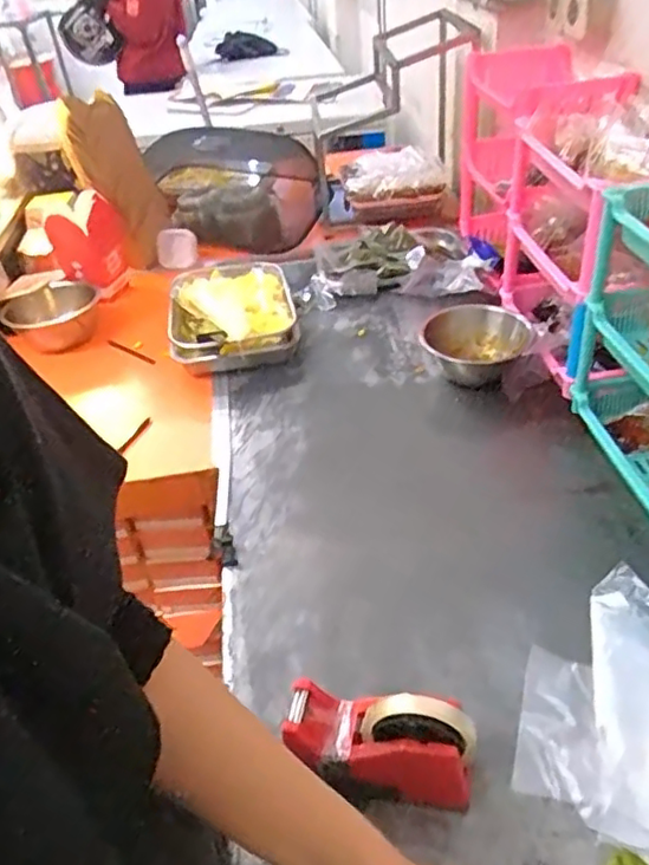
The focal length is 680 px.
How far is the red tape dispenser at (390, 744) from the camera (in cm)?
58.1
